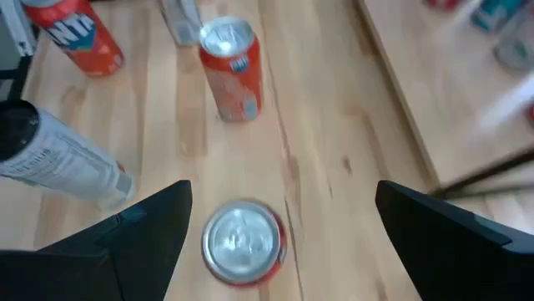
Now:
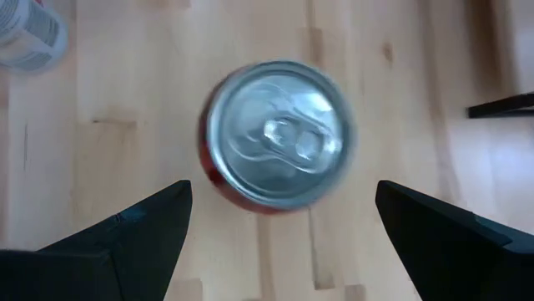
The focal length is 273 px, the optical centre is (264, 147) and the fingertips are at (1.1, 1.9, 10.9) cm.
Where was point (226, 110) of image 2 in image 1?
[213, 231]
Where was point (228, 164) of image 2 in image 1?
[214, 259]
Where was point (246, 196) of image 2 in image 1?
[224, 278]
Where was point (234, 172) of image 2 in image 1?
[217, 264]
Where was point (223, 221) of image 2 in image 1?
out of view
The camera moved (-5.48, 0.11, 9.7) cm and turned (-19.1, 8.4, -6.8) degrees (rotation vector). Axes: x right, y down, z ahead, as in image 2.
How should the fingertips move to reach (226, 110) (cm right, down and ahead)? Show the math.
Match in image 1: (213, 231)
Lens distortion: small
Corrected for the turn = (213, 231) rotated by (19.1, -8.4, 6.8) degrees = (169, 130)
Disparity in x = 169 − 226 = -57 px
Pixels from centre = 169 − 264 = -95 px
Depth = (focal length × move right − pixels from centre × move ahead) ÷ disparity = (273 × (-5.48) − (-95) × 9.7) ÷ (-57) = (-1496.04 − (-921.5)) ÷ (-57) = -574.54 ÷ (-57) = 10.1 cm
Right of the camera = (x − centre x) × depth ÷ focal length = (226 − 264) × 10.1 ÷ 273 = -1.4 cm
Down from the camera = (y − centre y) × depth ÷ focal length = (110 − 147) × 10.1 ÷ 273 = -1.4 cm
From the fingertips = (right, down, depth) − fingertips = (-1.4, -1.4, 10.1) − (1.1, 1.9, 10.9) = (-2.5, -3.3, -0.8) cm
Would the fingertips close on that exact spot? no
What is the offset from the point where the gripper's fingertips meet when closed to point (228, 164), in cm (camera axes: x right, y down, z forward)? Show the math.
Match in image 1: (214, 259)
Lens distortion: small
Corrected for the turn = (214, 259) rotated by (19.1, -8.4, 6.8) degrees = (169, 156)
Disparity in x = 169 − 228 = -59 px
Pixels from centre = 169 − 264 = -95 px
Depth = (focal length × move right − pixels from centre × move ahead) ÷ disparity = (273 × (-5.48) − (-95) × 9.7) ÷ (-59) = (-1496.04 − (-921.5)) ÷ (-59) = -574.54 ÷ (-59) = 9.7 cm
Right of the camera = (x − centre x) × depth ÷ focal length = (228 − 264) × 9.7 ÷ 273 = -1.3 cm
Down from the camera = (y − centre y) × depth ÷ focal length = (164 − 147) × 9.7 ÷ 273 = 0.6 cm
From the fingertips = (right, down, depth) − fingertips = (-1.3, 0.6, 9.7) − (1.1, 1.9, 10.9) = (-2.4, -1.3, -1.2) cm
Would the fingertips close on that exact spot? maybe
